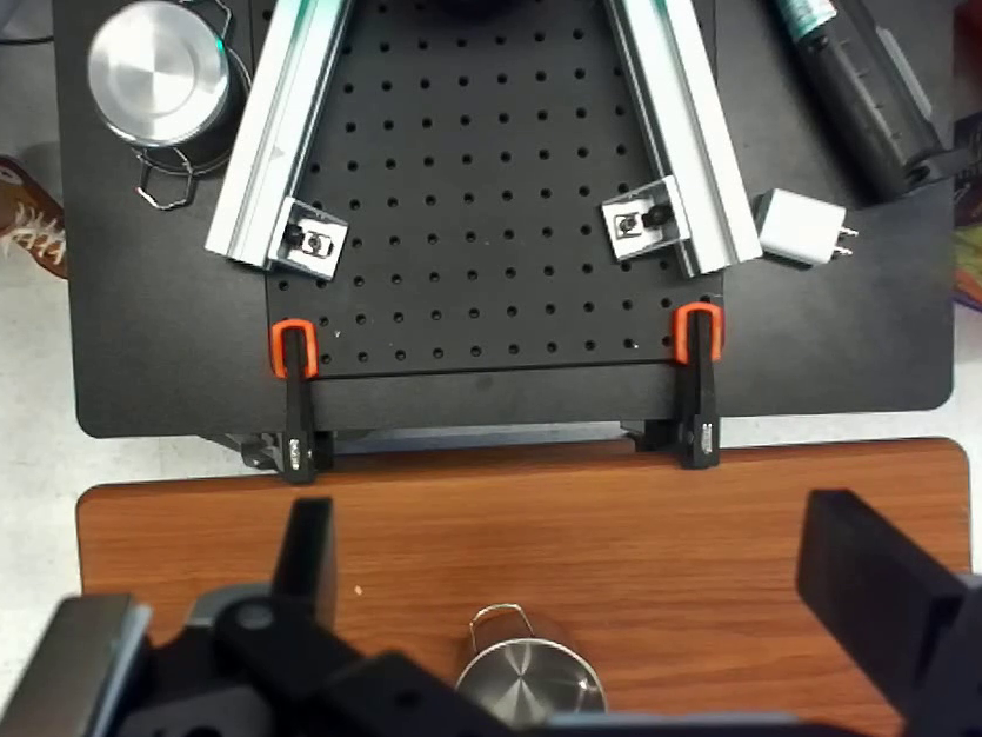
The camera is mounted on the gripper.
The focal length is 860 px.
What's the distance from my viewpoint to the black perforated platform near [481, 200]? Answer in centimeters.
57.9 cm
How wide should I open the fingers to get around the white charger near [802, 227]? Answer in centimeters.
5.5 cm
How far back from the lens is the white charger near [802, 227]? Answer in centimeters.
56.4 cm
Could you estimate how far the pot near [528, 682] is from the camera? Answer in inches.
22.5 in
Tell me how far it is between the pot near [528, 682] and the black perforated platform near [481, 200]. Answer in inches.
12.7 in
